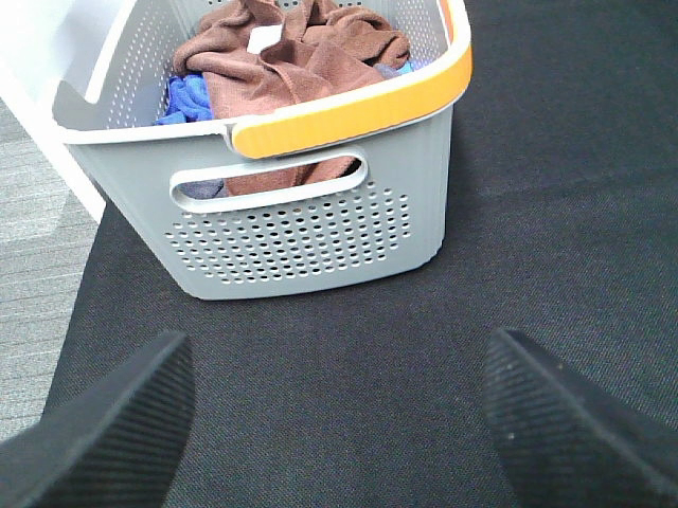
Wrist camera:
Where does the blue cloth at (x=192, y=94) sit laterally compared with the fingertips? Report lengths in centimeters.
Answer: Left by 13.1 centimeters
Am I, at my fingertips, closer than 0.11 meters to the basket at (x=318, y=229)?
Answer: No
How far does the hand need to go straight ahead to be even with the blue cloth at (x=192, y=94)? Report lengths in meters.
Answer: 0.410 meters
